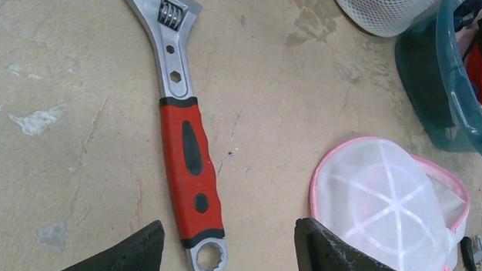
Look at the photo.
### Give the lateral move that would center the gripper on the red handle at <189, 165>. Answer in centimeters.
left by 3.7 centimeters

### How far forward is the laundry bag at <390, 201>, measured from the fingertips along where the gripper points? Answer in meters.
0.105 meters

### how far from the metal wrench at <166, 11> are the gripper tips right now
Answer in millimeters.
179 millimeters

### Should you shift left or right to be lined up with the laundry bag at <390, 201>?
right

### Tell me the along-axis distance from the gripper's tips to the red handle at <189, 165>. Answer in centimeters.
8.0 centimeters

